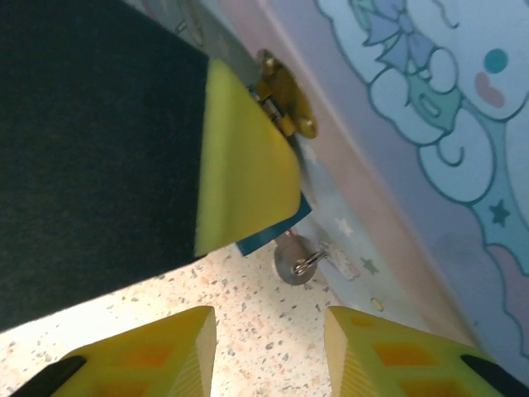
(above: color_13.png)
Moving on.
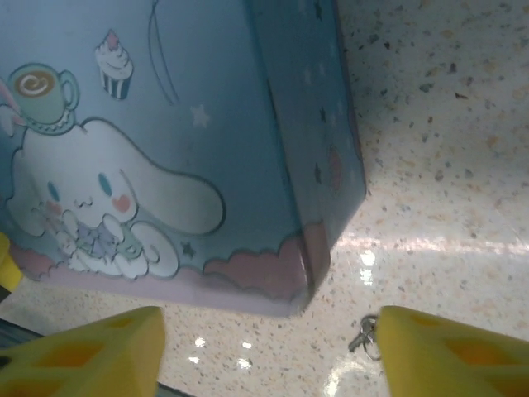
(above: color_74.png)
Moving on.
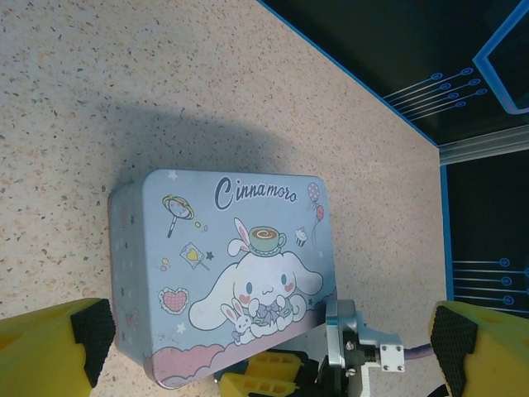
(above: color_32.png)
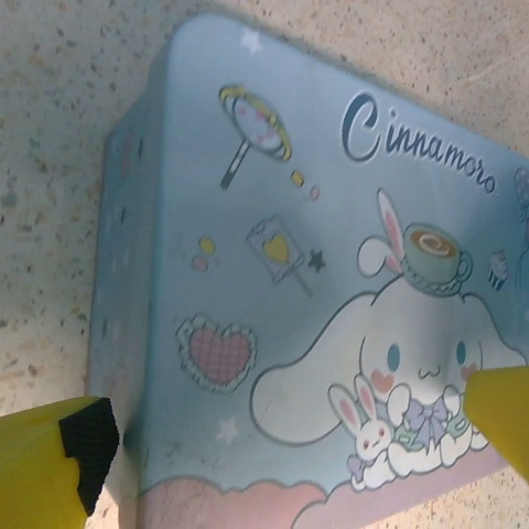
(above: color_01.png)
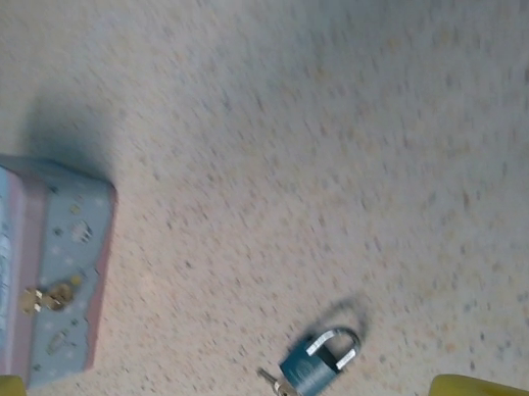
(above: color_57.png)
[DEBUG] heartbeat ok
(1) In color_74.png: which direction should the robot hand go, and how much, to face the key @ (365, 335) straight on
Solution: Correction is 2.0 inches right and 2.6 inches down.
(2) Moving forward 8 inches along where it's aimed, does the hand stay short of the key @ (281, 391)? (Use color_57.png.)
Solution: No.
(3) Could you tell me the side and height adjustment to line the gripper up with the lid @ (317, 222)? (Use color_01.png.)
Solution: The offset is 0.1 inches left and 1.2 inches up.
